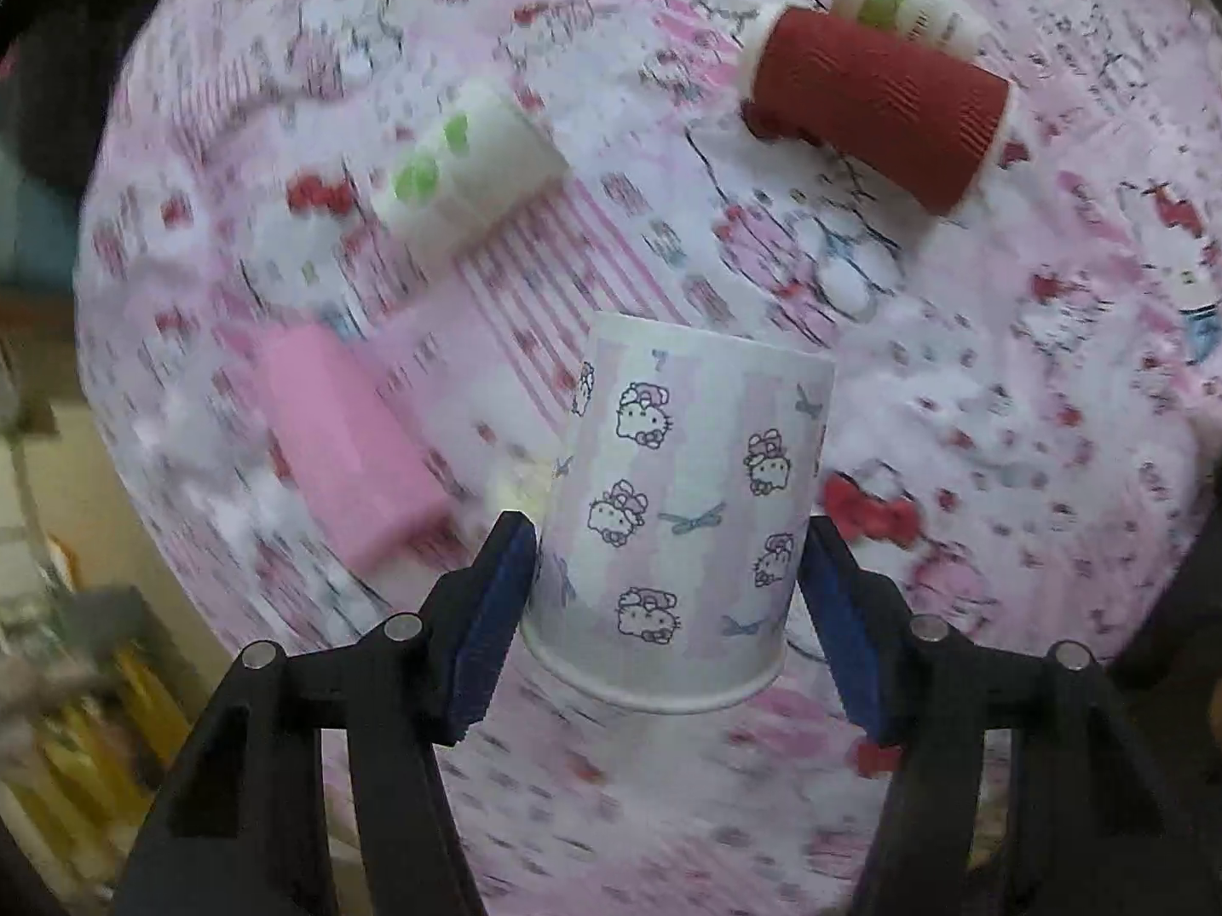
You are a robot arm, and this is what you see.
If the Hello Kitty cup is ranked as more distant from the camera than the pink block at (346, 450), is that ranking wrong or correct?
wrong
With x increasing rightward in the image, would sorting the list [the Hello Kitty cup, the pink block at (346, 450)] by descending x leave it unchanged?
yes
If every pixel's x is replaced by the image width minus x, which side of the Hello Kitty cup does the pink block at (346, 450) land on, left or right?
right
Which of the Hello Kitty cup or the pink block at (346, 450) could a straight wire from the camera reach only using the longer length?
the pink block
